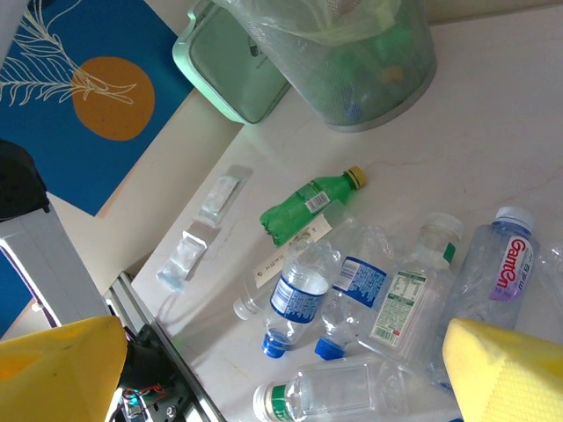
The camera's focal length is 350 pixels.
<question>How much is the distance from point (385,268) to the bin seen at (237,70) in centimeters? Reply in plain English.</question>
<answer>I'd say 51.6cm.</answer>
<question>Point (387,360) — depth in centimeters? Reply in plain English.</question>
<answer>It's about 31.6cm away.</answer>
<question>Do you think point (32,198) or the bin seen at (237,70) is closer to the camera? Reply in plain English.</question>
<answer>Point (32,198), by the look of it.</answer>
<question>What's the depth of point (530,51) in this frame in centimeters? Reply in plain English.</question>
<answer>That's 45.9cm.</answer>
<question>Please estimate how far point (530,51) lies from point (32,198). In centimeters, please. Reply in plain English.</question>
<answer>That's roughly 63.8cm.</answer>
